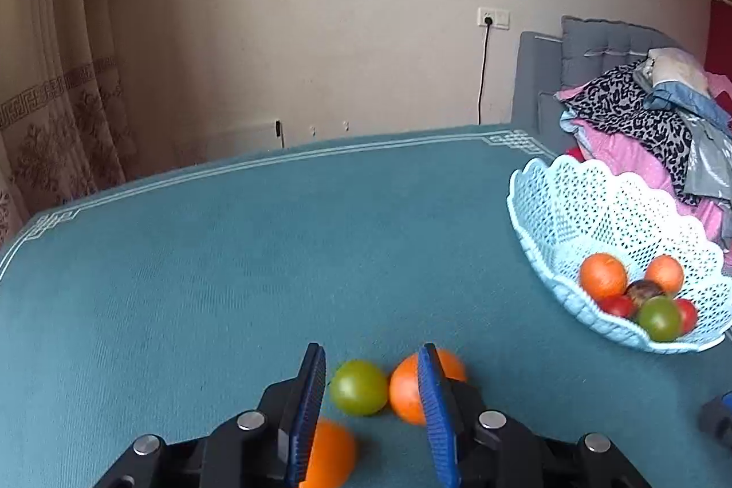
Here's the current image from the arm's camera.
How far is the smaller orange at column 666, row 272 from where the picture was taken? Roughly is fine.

8 inches

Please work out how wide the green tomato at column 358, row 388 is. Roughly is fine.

1 inch

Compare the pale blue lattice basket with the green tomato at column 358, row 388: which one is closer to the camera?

the green tomato

